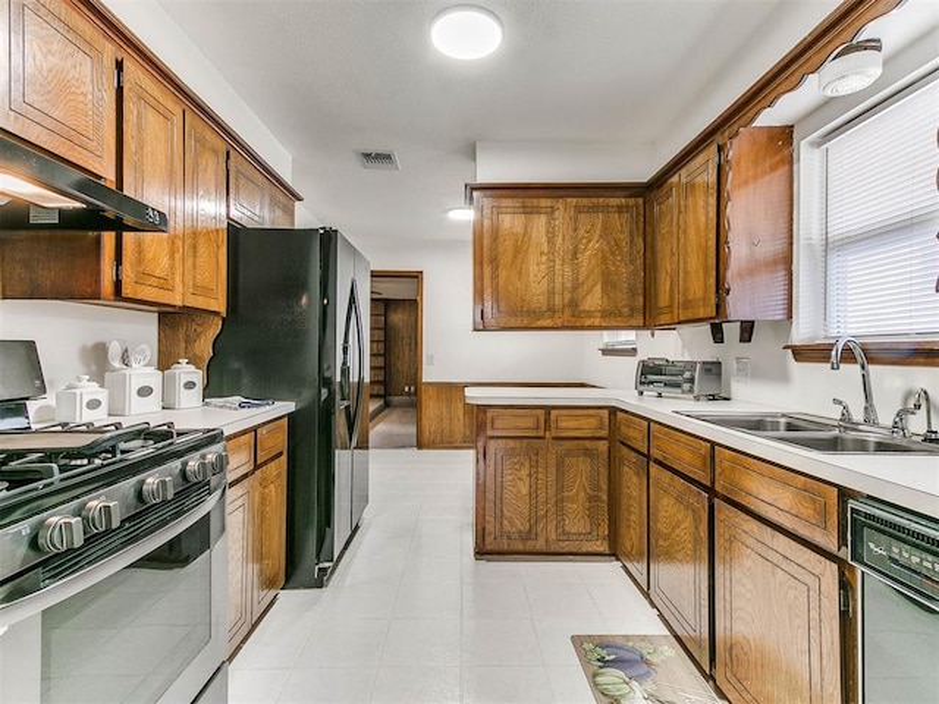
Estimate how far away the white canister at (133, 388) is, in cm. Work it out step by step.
Opposite edges: (104, 385), (162, 385)
Real span ≈ 22.2 cm
Span in pixels = 162 − 104 = 58 px
Focal length ≈ 490 px
Distance = focal length × real span / span in pixels = 490 × 22.2 / 58 = 187.6 cm
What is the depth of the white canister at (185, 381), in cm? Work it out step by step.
Opposite edges: (182, 358), (182, 409)
Real span ≈ 21.8 cm
Span in pixels = 409 − 358 = 51 px
Distance = focal length × real span / span in pixels = 490 × 21.8 / 51 = 209.5 cm
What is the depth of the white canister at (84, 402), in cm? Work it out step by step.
Opposite edges: (55, 399), (108, 399)
Real span ≈ 18.1 cm
Span in pixels = 108 − 55 = 53 px
Distance = focal length × real span / span in pixels = 490 × 18.1 / 53 = 167.3 cm
